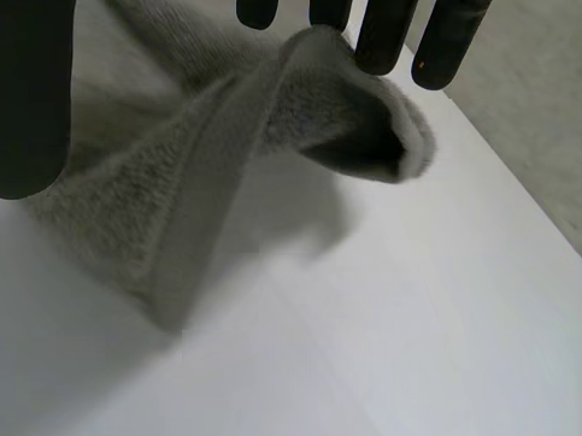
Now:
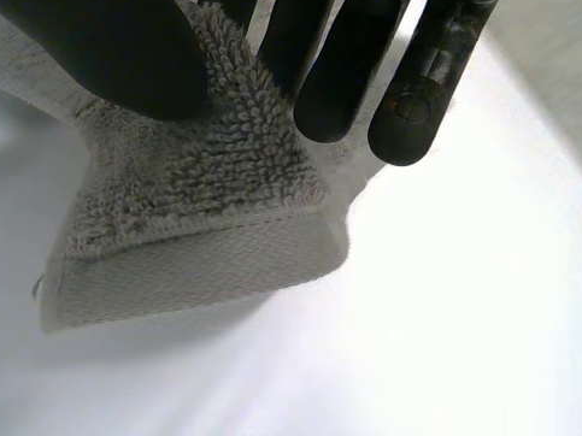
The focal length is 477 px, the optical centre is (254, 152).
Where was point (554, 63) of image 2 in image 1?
[544, 159]
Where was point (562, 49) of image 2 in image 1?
[549, 147]
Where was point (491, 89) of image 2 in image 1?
[490, 181]
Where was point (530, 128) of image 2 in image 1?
[528, 218]
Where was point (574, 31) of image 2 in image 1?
[559, 131]
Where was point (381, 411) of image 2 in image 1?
out of view
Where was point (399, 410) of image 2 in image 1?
out of view
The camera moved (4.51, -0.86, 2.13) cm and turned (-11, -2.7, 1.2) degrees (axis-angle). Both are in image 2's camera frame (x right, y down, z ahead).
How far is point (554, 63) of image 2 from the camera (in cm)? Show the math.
In image 1: (544, 159)
Lens distortion: small
With the camera's turn undone = (544, 159) rotated by (11, 2.7, -1.2) degrees = (580, 59)
Disparity in x = 580 - 554 = 26 px
Pixels from centre = 580 - 254 = 326 px
Depth = (focal length * move right - pixels from centre * move ahead) / disparity = (477 * 4.51 - 326 * 2.13) / 26 = (2151.27 - 694.38) / 26 = 1456.89 / 26 = 56.0 cm
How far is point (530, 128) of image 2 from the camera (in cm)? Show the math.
In image 1: (528, 218)
Lens distortion: small
With the camera's turn undone = (528, 218) rotated by (11, 2.7, -1.2) degrees = (557, 120)
Disparity in x = 557 - 530 = 27 px
Pixels from centre = 557 - 254 = 303 px
Depth = (focal length * move right - pixels from centre * move ahead) / disparity = (477 * 4.51 - 303 * 2.13) / 27 = (2151.27 - 645.39) / 27 = 1505.88 / 27 = 55.8 cm
